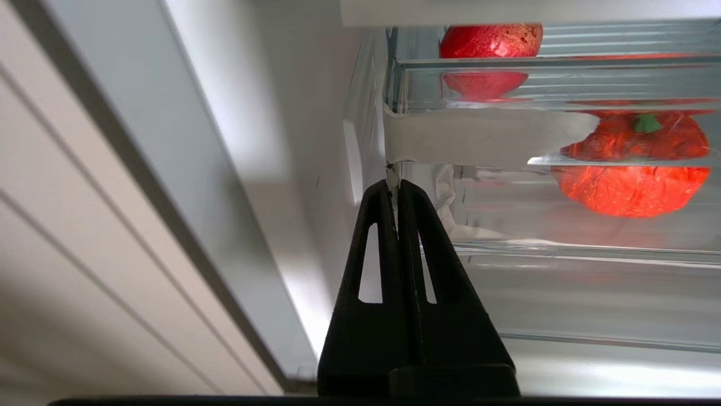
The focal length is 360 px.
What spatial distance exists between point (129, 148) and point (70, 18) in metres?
0.05

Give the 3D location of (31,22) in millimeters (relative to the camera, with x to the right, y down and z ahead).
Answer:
(-103, -55, 114)

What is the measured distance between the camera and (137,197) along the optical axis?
0.16 m

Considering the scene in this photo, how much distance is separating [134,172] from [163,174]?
1.1cm

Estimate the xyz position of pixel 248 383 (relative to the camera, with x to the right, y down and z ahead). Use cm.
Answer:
(-10.4, 16.7, 33.5)

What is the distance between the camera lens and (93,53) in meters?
0.12

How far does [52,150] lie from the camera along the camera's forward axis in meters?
0.14

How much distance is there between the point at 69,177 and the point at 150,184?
33mm

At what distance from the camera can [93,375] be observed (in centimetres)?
40.4

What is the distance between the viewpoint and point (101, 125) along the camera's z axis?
136 mm

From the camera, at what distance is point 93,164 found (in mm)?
148

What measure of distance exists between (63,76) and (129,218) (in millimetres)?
72

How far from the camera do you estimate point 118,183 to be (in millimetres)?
156

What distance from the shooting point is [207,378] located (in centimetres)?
34.0

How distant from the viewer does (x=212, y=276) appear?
20.8 centimetres

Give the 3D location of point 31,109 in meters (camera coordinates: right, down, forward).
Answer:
(-0.117, -0.032, 0.129)
